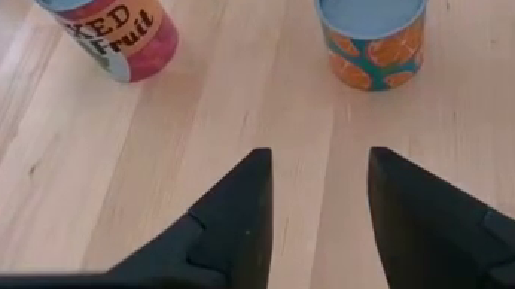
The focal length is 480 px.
Input: Do I correct left or right to get aligned with the tabletop can at 371,18?
Output: Right
Input: Along the approach direction, how far must the gripper still advance to reach the tabletop can at 371,18, in centimeters? Round it.
Output: Around 17 cm
